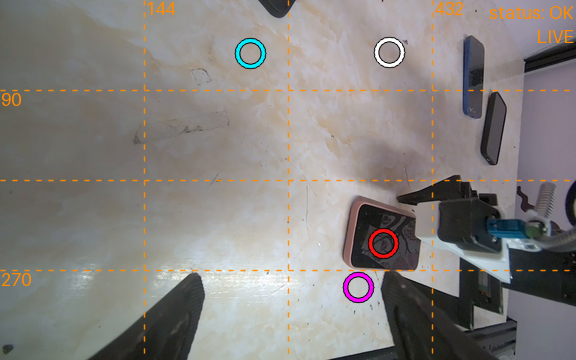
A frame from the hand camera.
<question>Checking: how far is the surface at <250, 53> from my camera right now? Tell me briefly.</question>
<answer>Somewhere near 18.4cm.</answer>
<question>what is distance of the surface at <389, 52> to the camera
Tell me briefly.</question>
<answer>The depth is 28.4cm.</answer>
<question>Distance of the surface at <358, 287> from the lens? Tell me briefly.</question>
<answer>Roughly 25.2cm.</answer>
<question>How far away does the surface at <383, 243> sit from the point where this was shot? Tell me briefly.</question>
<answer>I'd estimate 26.6cm.</answer>
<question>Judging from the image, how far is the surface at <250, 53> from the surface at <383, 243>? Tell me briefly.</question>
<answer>roughly 26.1cm</answer>
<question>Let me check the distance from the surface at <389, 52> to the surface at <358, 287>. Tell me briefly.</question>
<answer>They're about 29.8cm apart.</answer>
